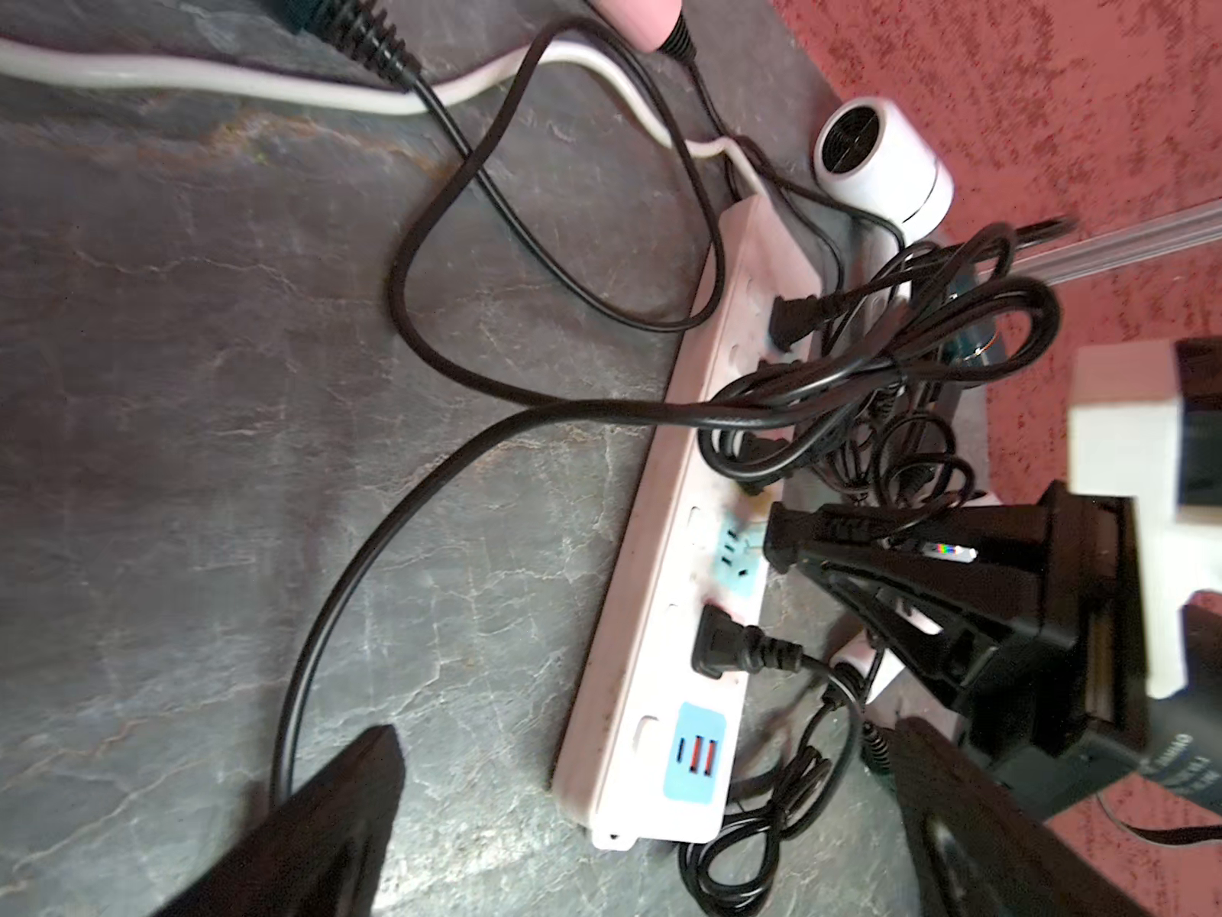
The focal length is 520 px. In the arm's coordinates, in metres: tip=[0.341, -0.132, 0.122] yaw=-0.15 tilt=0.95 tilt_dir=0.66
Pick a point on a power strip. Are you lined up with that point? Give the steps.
Power strip: pixel (643, 769)
Where the gripper would land if lowered straight down: (418, 655)
Error right in the image ≈ 0.077 m
Error up in the image ≈ -0.046 m
Image right, in the arm's axes = (cos(yaw), sin(yaw)) = (cos(-0.15), sin(-0.15)) = (0.989, -0.149)
Image up, in the arm's axes = (-sin(yaw), cos(yaw)) = (0.149, 0.989)
Move = error right · image right + error up · image up = 0.077 · (0.989, -0.149) + (-0.046) · (0.149, 0.989) = (0.069, -0.057) m
Target = tip + move = (0.341, -0.132) + (0.069, -0.057) = (0.410, -0.189) m
Length of the move = √(0.069² + (-0.057)²) = 0.089 m
Lined up (within 0.02 m)? 0.089 ≥ 0.02, so no
